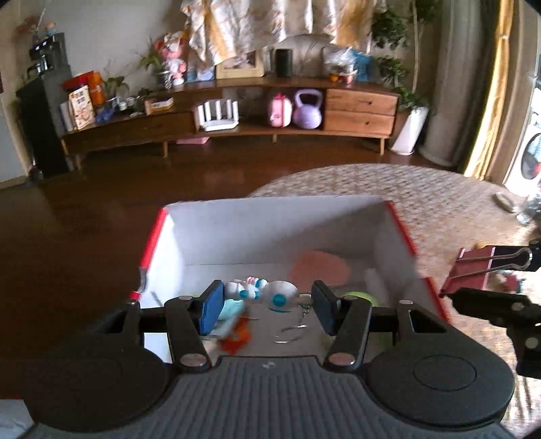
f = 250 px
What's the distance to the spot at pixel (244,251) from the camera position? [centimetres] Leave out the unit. 34.2
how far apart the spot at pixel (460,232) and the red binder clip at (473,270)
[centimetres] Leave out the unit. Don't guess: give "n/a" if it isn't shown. 36.9
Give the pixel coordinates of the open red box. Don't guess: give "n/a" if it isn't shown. (271,233)
